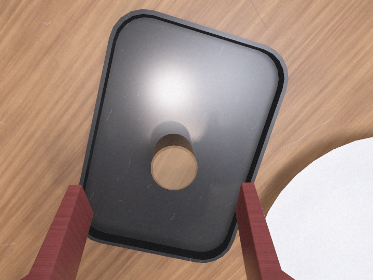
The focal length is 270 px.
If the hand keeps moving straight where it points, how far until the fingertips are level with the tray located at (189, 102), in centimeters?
About 8.4 centimeters
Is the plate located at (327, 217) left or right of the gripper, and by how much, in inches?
4.8 inches to the right
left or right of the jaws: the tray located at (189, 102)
Right
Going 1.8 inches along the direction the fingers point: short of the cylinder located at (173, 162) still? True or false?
False
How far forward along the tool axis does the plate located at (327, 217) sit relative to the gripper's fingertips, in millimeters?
About 42 millimeters
